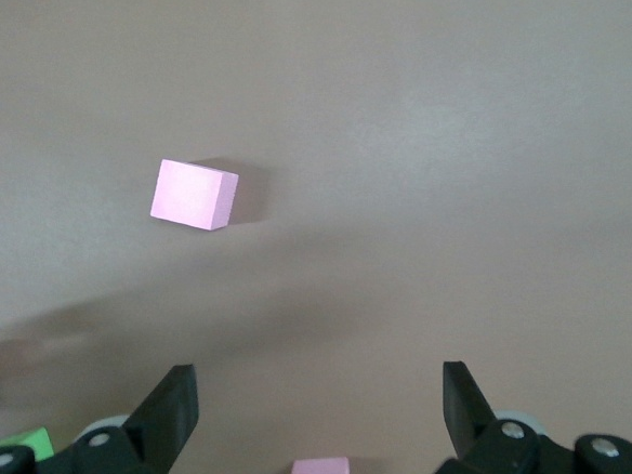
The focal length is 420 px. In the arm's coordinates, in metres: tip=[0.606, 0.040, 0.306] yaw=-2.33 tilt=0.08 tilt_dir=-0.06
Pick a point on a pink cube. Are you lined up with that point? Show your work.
Pink cube: at (196, 194)
Going straight down, the gripper lands at: (351, 253)
Error right in the picture ≈ -0.150 m
Error up in the picture ≈ 0.070 m
Picture right, in the arm's axes = (cos(yaw), sin(yaw)) = (cos(-2.33), sin(-2.33)) = (-0.688, -0.725)
Picture up, in the arm's axes = (-sin(yaw), cos(yaw)) = (0.725, -0.688)
Move = error right * picture right + error up * picture up = -0.150 * (-0.688, -0.725) + 0.070 * (0.725, -0.688) = (0.154, 0.061) m
Target = tip + move = (0.606, 0.040) + (0.154, 0.061) = (0.760, 0.101) m
Distance to move = sqrt(0.154^2 + 0.061^2) = 0.166 m
Lined up (within 0.02 m)? 0.166 >= 0.02, so no
